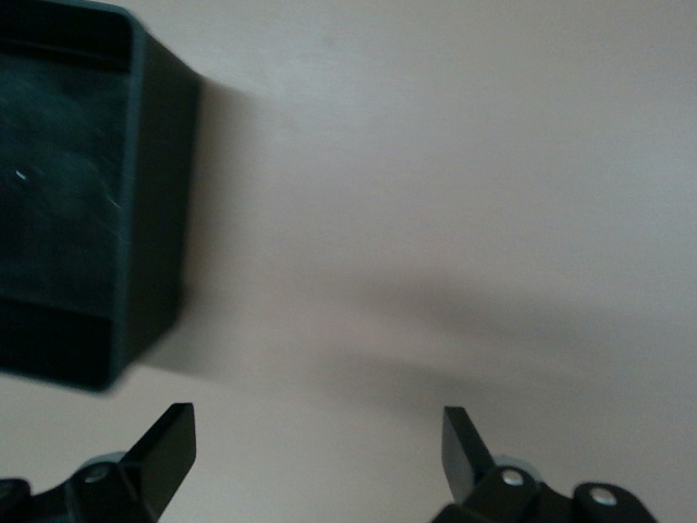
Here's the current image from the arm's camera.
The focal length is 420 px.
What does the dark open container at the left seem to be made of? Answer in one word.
Plastic
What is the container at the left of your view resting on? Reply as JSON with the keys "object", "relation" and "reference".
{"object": "dark container", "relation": "on", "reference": "pale surface"}
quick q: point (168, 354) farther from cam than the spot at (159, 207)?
Yes
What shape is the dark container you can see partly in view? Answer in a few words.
Rectangular with rounded corners
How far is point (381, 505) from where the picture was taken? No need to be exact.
0.38 m
